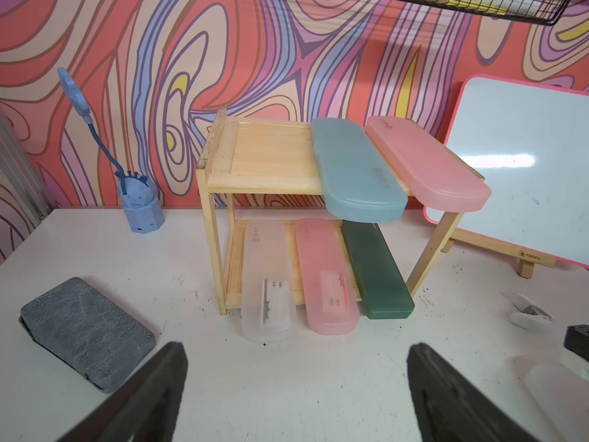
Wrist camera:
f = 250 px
distance from camera to the surface at (281, 298)? ~359 mm.
How far is the surface at (281, 298) located from the surface at (8, 38)? ~549 mm.
Depth of the surface at (505, 368) from the viewer? ~353 mm.
Which one's nearer, the surface at (318, 294) or the surface at (328, 37)? The surface at (318, 294).
What distance is the surface at (509, 17) from the camera at? ~311 mm.
